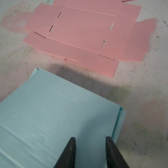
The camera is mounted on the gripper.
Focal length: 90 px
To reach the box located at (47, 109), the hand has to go left.
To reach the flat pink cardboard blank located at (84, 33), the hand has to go left.
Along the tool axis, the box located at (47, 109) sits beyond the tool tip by 0.037 meters.
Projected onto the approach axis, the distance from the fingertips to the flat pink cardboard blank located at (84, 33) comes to 0.195 meters.
